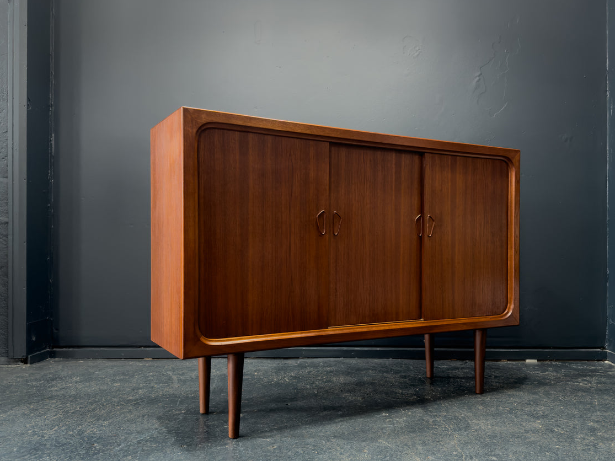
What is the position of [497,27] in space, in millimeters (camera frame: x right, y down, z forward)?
(1080, -1147, 2423)

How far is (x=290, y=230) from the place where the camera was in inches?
58.5

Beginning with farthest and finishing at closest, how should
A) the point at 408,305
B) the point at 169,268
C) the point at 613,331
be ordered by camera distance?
the point at 613,331
the point at 408,305
the point at 169,268

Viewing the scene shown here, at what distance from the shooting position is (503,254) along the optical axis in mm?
1814

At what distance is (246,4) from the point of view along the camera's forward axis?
247cm

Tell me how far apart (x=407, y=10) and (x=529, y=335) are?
195cm

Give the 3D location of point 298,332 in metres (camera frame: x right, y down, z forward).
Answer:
(-0.03, 0.36, 1.48)

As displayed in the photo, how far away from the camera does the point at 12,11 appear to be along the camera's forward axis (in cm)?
239

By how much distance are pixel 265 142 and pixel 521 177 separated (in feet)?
5.44

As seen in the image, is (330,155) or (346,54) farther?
(346,54)

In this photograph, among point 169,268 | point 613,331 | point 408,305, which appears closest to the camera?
point 169,268

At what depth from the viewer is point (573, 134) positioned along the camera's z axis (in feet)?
7.78

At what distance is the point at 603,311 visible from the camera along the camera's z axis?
7.57 feet

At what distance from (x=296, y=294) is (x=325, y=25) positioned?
1684mm

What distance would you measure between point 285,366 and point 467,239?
1.12 meters

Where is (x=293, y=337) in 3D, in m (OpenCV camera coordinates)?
(-0.05, 0.36, 1.44)

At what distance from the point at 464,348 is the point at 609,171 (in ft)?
4.23

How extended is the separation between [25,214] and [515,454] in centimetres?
247

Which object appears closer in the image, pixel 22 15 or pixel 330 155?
pixel 330 155

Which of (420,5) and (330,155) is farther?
(420,5)

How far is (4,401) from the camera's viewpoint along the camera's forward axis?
1.70m

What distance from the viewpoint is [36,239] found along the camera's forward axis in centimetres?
237

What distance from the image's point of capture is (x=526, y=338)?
2308 mm
